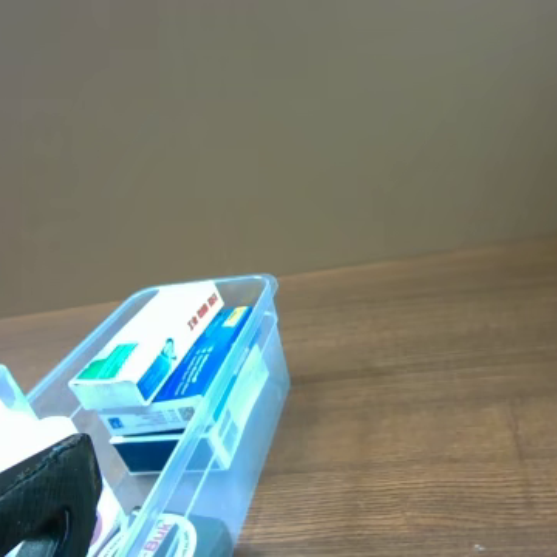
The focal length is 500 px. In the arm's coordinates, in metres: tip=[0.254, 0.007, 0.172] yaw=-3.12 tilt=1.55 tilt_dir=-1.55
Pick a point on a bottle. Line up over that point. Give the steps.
Bottle: pixel (2, 427)
Going straight down, the gripper lands: below the image
Error right in the image ≈ -0.183 m
Error up in the image ≈ 0.113 m
Image right, in the arm's axes = (cos(yaw), sin(yaw)) = (cos(-3.12), sin(-3.12)) = (-1.000, -0.022)
Image up, in the arm's axes = (-sin(yaw), cos(yaw)) = (0.022, -1.000)
Move = error right × image right + error up × image up = -0.183 × (-1.000, -0.022) + 0.113 × (0.022, -1.000) = (0.185, -0.109) m
Goal = tip + move = (0.254, 0.007) + (0.185, -0.109) = (0.439, -0.102) m
Distance to move = √(0.185² + (-0.109)²) = 0.215 m
Already lined up (within 0.02 m)? 0.215 ≥ 0.02, so no
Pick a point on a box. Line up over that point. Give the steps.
Box: pixel (121, 378)
Going straight down, the gripper lands: below the image
Error right in the image ≈ -0.159 m
Error up in the image ≈ 0.177 m
Image right, in the arm's axes = (cos(yaw), sin(yaw)) = (cos(-3.12), sin(-3.12)) = (-1.000, -0.022)
Image up, in the arm's axes = (-sin(yaw), cos(yaw)) = (0.022, -1.000)
Move = error right × image right + error up × image up = -0.159 × (-1.000, -0.022) + 0.177 × (0.022, -1.000) = (0.163, -0.174) m
Goal = tip + move = (0.254, 0.007) + (0.163, -0.174) = (0.417, -0.167) m
Distance to move = √(0.163² + (-0.174)²) = 0.238 m
Already lined up (within 0.02 m)? 0.238 ≥ 0.02, so no
